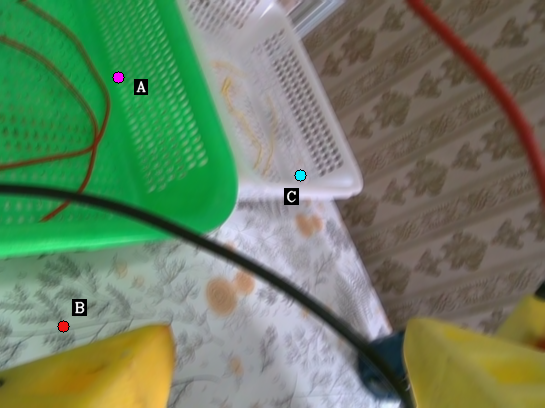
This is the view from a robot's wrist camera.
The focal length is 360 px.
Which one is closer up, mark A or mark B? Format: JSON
{"value": "mark B"}
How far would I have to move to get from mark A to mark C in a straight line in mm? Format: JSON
{"value_mm": 278}
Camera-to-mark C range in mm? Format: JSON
{"value_mm": 536}
